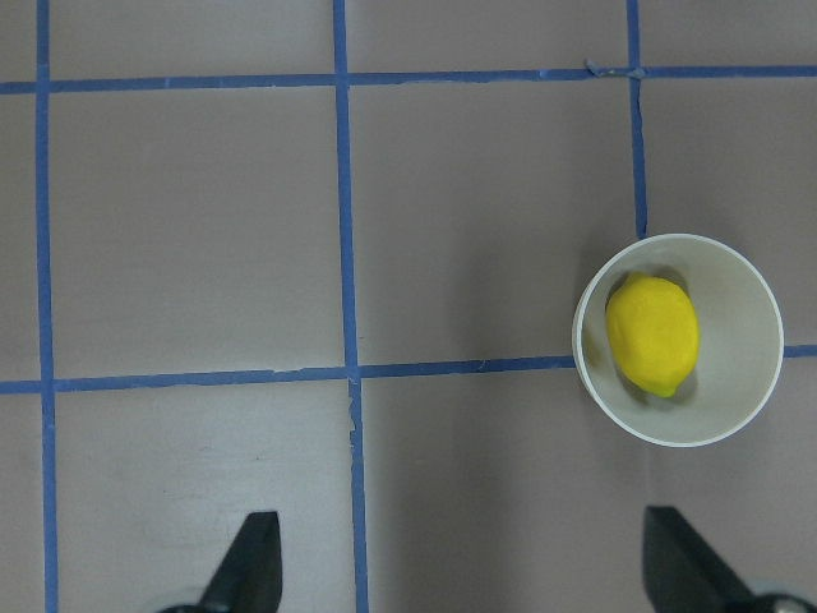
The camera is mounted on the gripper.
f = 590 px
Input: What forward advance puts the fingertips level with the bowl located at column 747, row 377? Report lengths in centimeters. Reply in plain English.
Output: The approach-axis offset between the TCP and the bowl located at column 747, row 377 is 28.1 cm.
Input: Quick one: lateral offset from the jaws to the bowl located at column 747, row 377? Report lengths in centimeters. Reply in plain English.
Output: The left/right displacement of the bowl located at column 747, row 377 relative to the tool tip is 23.5 cm to the right.
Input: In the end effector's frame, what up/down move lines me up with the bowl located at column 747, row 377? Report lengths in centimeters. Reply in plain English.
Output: The up/down offset of the bowl located at column 747, row 377 from the tool axis, in the gripper frame, is 2.5 cm down.
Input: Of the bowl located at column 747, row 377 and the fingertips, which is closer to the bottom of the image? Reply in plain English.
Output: The fingertips are nearer the bottom of the image than the bowl located at column 747, row 377.
